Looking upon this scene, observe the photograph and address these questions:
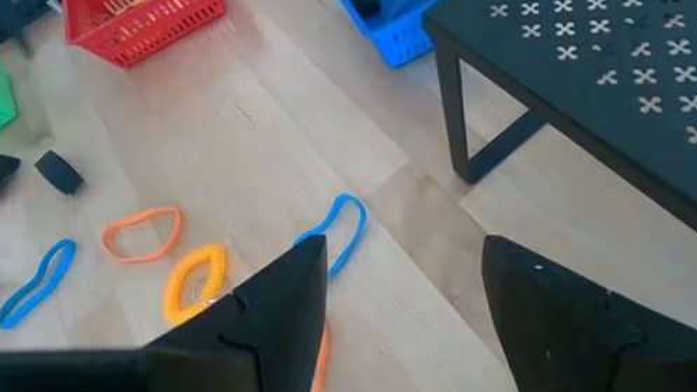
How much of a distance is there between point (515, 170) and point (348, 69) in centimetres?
16.5

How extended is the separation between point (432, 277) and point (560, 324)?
219 millimetres

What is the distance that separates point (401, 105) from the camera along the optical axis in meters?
0.350

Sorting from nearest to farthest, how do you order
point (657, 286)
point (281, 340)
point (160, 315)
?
1. point (281, 340)
2. point (657, 286)
3. point (160, 315)

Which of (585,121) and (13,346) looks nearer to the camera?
(585,121)

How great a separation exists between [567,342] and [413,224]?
0.236m

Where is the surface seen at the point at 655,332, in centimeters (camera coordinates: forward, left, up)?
(6.0, -4.2, -1.9)

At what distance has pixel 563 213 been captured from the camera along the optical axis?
0.279 metres

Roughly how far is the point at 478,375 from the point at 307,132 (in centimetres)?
21.6

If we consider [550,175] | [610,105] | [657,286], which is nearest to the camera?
[610,105]

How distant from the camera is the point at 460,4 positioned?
174 mm

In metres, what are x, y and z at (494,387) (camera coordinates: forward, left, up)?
(0.252, -0.081, -0.106)

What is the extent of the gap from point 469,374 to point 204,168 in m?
0.257

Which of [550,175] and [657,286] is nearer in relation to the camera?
[657,286]

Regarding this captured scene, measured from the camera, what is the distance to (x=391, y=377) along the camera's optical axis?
27.1 centimetres

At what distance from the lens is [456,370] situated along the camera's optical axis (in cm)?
26.2

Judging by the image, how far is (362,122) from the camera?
0.354 metres

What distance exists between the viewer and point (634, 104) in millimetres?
136

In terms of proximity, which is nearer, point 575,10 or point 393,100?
point 575,10

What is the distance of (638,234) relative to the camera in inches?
10.26

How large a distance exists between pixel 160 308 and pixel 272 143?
14.9cm

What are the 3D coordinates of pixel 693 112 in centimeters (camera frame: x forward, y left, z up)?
(13.0, -10.4, 2.5)

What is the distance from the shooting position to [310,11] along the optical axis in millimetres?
425
